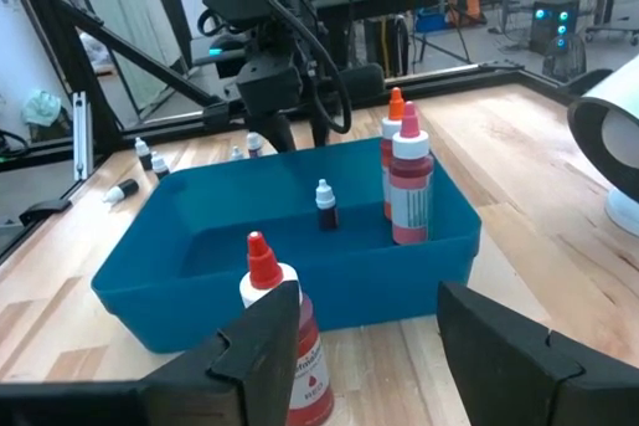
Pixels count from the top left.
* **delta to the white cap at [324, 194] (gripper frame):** Left 0.5 inches, down 1.9 inches, forward 10.3 inches.
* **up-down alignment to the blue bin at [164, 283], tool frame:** Down 2.5 inches.
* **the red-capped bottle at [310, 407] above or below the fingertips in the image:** Below.
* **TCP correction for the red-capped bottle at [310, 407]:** Left 0.8 inches, down 4.4 inches.
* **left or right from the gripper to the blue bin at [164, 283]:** Left.
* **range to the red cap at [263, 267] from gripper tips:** 2.8 inches.
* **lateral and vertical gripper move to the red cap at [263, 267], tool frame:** Left 1.5 inches, down 0.8 inches.
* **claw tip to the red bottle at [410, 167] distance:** 8.4 inches.
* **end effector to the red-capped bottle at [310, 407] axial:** 2.8 inches.
